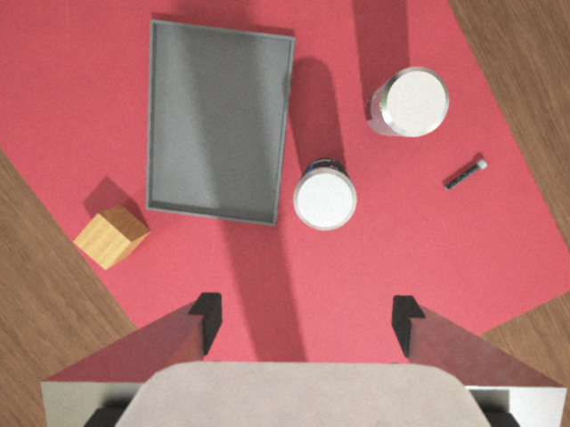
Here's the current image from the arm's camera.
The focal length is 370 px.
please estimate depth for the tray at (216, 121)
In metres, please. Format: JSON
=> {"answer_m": 0.430}
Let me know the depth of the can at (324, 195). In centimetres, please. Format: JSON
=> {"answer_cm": 30.3}
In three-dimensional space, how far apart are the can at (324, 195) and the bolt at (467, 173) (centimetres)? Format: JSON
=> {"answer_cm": 20.3}
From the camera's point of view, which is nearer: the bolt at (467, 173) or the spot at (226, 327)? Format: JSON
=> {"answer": "bolt at (467, 173)"}
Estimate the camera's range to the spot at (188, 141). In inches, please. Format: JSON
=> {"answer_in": 17.3}
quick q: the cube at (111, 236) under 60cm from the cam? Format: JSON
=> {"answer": true}
